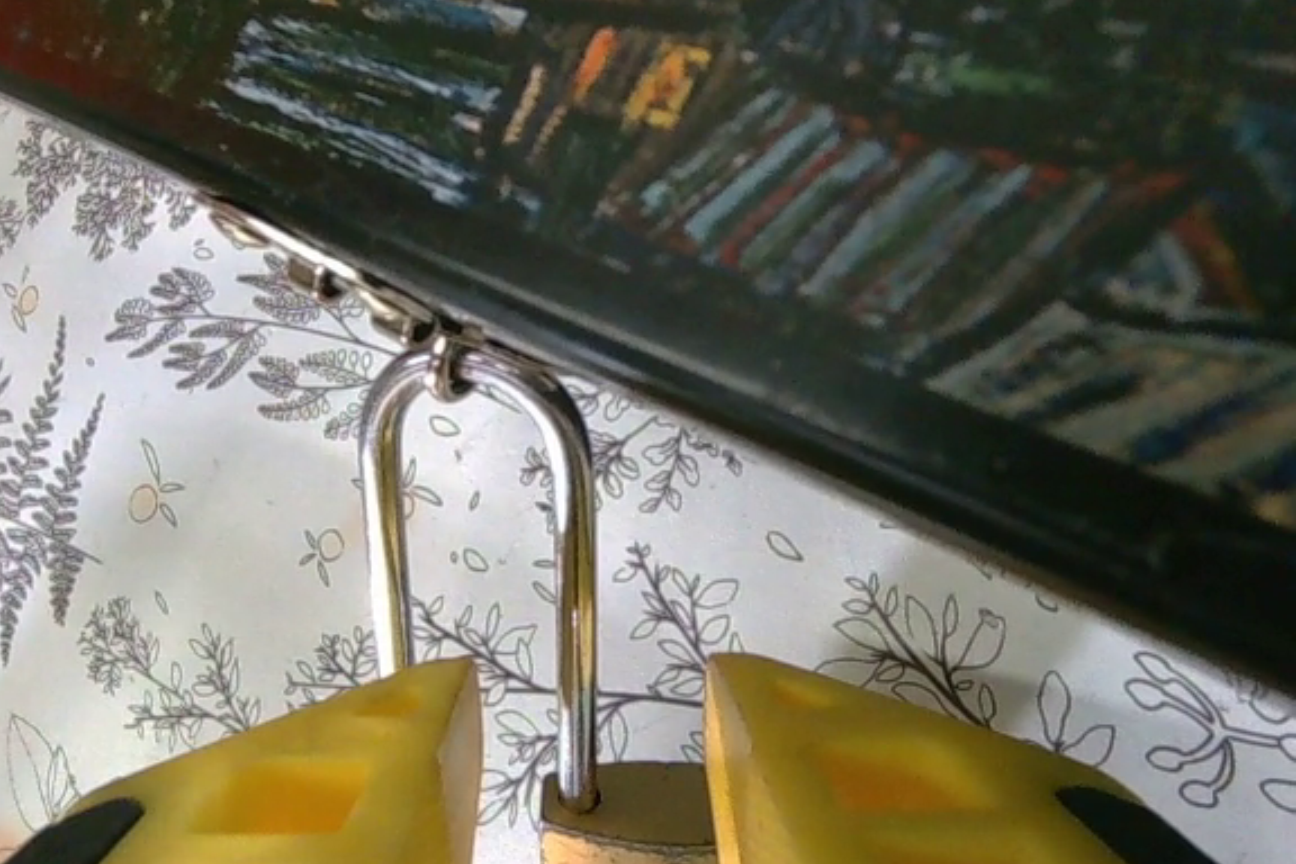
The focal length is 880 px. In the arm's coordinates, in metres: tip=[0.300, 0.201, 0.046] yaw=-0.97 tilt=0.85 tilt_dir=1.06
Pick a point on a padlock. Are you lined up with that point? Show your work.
Padlock: at (628, 838)
Where the gripper would land, going straight down: (593, 700)
Gap right in the picture ≈ 0.001 m
Gap up in the picture ≈ -0.014 m
Picture right, in the arm's axes = (cos(yaw), sin(yaw)) = (cos(-0.97), sin(-0.97)) = (0.565, -0.825)
Picture up, in the arm's axes = (-sin(yaw), cos(yaw)) = (0.825, 0.565)
Move = gap right * picture right + gap up * picture up = 0.001 * (0.565, -0.825) + (-0.014) * (0.825, 0.565) = (-0.011, -0.009) m
New position = tip + move = (0.300, 0.201) + (-0.011, -0.009) = (0.289, 0.192) m
Length of the move = sqrt((-0.011)^2 + (-0.009)^2) = 0.014 m
Lined up (within 0.02 m)? 0.014 < 0.02, so yes
